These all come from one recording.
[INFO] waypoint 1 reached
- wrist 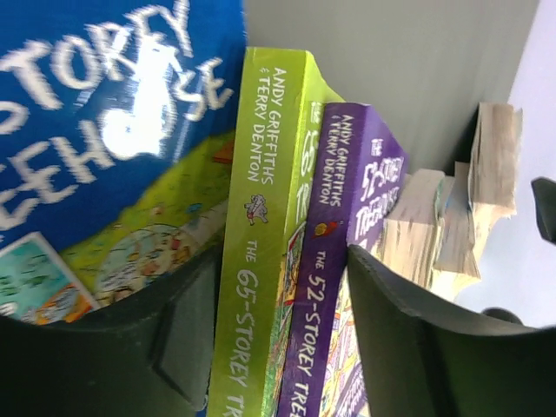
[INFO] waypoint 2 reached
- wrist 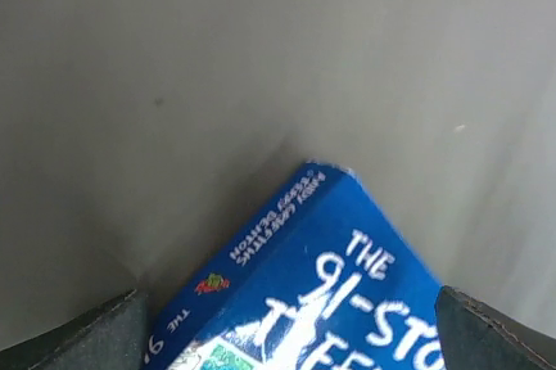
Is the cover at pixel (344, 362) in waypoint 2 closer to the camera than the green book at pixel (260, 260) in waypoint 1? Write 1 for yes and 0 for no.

0

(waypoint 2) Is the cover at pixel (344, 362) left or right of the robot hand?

right

